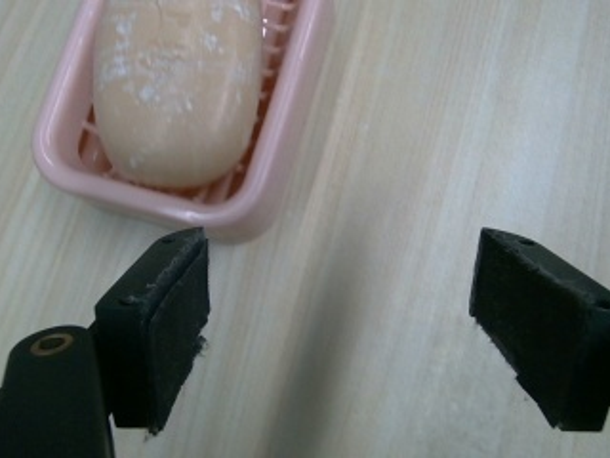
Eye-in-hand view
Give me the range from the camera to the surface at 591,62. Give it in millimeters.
Roughly 175 millimeters.
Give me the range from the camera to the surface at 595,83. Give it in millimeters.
Roughly 174 millimeters.
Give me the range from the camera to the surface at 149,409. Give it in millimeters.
Roughly 69 millimeters.
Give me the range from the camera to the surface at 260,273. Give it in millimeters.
Roughly 164 millimeters.
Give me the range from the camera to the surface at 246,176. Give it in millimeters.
Roughly 139 millimeters.
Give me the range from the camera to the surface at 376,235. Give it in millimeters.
Roughly 166 millimeters.
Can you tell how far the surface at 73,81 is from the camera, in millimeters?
Maybe 148 millimeters.
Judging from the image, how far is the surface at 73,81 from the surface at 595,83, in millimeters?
approx 209 millimeters
